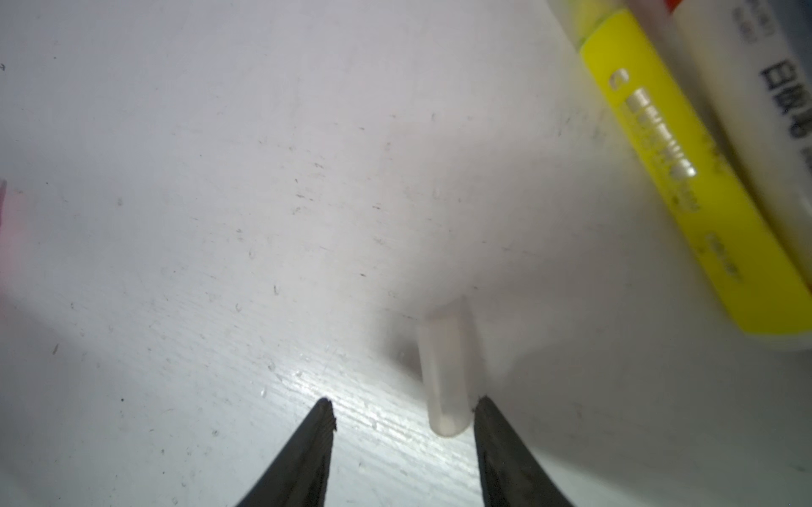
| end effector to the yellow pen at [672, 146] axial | 0.022 m |
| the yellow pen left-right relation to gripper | Right |
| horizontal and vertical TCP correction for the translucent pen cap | Right by 0.058 m, up by 0.108 m |
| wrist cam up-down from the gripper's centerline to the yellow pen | Up by 0.075 m |
